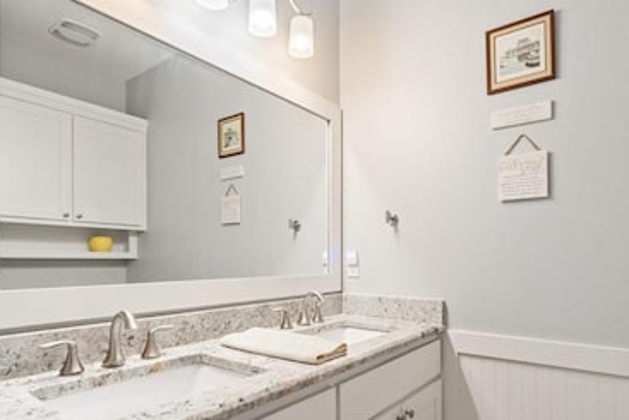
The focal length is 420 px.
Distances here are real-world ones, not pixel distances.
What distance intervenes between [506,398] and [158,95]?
5.36 feet

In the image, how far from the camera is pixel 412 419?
139 cm

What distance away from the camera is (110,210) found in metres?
1.28

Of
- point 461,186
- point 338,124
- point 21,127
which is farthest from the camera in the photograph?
point 338,124

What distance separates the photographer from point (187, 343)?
51.7 inches

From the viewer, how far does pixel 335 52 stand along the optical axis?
2.15 m

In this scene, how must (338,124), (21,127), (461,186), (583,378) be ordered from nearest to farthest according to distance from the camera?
(21,127) → (583,378) → (461,186) → (338,124)

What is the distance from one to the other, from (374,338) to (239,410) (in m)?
0.73

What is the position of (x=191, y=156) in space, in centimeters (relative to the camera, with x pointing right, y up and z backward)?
(-42, 17, -151)

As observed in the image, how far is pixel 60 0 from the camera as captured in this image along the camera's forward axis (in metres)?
1.21

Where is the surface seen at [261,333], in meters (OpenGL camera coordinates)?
(-0.17, -0.41, -1.31)

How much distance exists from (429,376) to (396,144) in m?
1.01

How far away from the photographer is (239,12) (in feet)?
5.49

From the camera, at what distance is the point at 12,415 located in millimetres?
725

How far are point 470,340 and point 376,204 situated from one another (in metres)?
0.73

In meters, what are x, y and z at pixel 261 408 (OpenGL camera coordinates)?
(-0.11, -0.44, -0.86)

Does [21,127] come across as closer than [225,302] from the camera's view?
Yes

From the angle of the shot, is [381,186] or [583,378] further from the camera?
[381,186]

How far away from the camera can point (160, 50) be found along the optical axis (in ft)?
4.66

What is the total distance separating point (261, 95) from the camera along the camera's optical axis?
1766 mm

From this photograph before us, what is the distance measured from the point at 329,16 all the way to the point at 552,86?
110 cm

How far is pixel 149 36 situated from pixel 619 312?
1.73m

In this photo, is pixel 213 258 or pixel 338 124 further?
pixel 338 124
